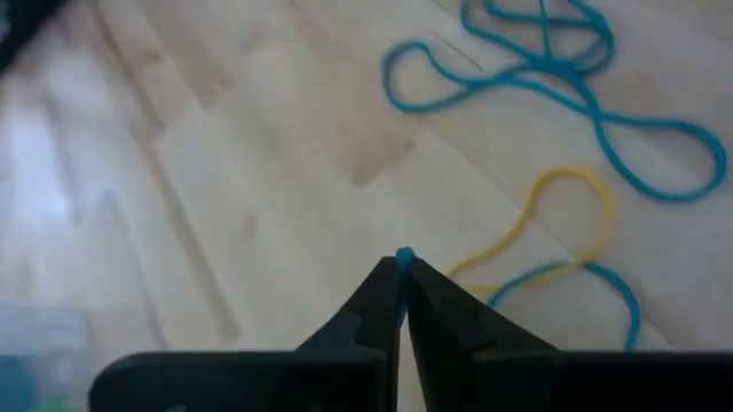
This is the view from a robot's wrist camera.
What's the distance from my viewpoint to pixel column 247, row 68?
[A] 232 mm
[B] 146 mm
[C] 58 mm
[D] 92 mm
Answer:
A
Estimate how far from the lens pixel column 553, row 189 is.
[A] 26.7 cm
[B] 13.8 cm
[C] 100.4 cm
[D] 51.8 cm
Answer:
B
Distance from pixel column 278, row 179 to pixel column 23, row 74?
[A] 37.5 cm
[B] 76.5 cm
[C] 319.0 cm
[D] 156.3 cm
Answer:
A
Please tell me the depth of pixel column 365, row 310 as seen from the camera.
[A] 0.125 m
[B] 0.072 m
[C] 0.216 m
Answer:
B
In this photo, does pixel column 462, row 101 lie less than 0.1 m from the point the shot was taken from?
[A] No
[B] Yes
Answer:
A
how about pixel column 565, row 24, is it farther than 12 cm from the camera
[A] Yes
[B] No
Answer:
A
